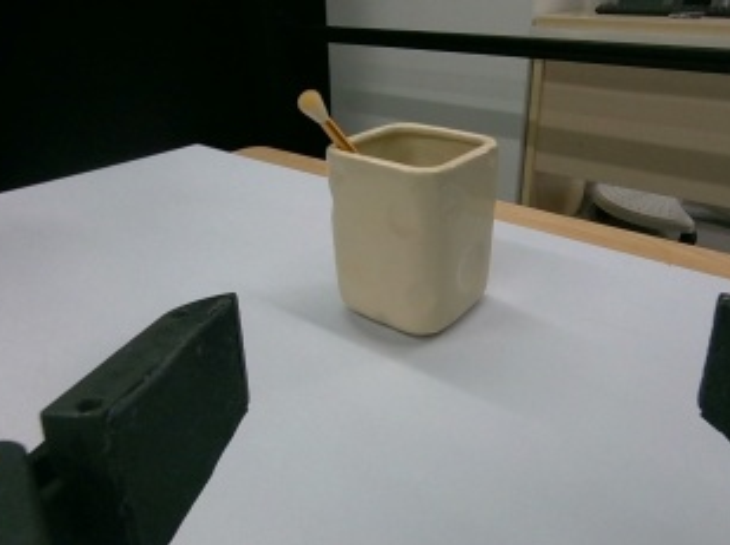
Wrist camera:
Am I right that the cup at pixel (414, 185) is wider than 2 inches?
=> Yes.
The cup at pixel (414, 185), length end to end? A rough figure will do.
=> Somewhere around 5 inches.
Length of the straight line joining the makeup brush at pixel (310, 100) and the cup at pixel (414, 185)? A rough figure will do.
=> That's roughly 3 inches.
